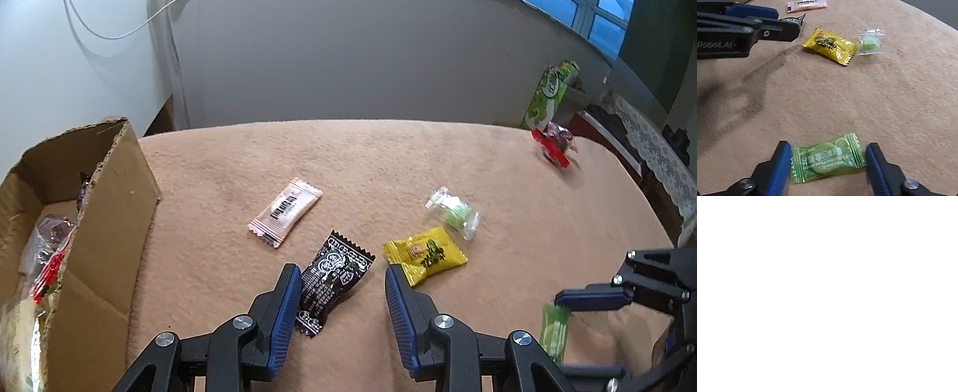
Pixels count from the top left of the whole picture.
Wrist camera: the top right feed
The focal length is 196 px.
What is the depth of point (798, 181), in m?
0.12
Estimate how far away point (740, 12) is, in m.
0.17
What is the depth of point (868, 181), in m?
0.11
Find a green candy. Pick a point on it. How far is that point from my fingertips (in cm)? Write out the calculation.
Where the fingertips would meet: at (827, 151), depth: about 12.9 cm
Green candy: at (827, 162), depth: about 11.8 cm
Forward = object depth - fingertip depth = 11.8 - 12.9 = -1.1 cm
Right of the fingertips: about 0.0 cm
Down from the fingertips: about 0.4 cm
Distance = sqrt(forward^2 + right^2 + down^2) = sqrt((-1.1)^2 + 0.0^2 + 0.4^2) = 1.2 cm
